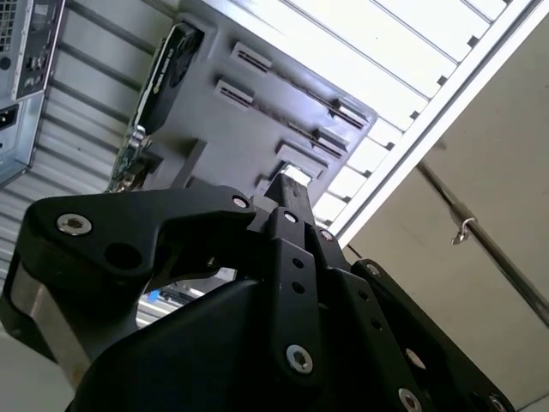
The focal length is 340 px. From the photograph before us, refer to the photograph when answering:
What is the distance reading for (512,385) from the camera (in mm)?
2036

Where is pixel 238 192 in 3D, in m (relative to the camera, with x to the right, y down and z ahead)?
(-0.012, -0.004, 0.117)

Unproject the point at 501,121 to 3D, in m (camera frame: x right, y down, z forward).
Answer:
(0.796, -0.293, 1.174)

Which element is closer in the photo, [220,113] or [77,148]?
[220,113]

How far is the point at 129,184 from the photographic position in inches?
12.88

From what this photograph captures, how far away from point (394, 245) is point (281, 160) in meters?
1.219

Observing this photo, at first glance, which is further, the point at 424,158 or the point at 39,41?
the point at 424,158

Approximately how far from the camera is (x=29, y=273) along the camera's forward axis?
68mm

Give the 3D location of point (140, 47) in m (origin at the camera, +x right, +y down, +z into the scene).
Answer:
(-0.127, -0.150, 0.320)

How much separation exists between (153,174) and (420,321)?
0.329 metres

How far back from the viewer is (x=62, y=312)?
0.209 feet

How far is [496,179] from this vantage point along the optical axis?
1296 mm

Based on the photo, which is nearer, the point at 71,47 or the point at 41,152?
the point at 71,47

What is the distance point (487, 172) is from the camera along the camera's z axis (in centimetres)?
127.8

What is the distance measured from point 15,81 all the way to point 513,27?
0.445m

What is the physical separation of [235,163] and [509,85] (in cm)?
115.9

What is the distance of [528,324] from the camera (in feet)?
5.679

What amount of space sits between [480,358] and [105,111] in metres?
2.244

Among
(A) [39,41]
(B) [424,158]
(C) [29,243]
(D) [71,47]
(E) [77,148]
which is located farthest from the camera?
(B) [424,158]

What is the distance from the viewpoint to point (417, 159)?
1.239 ft

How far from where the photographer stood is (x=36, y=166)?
38.6 cm

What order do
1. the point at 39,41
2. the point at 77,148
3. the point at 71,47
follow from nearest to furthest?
the point at 39,41, the point at 71,47, the point at 77,148

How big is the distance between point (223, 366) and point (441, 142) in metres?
1.330
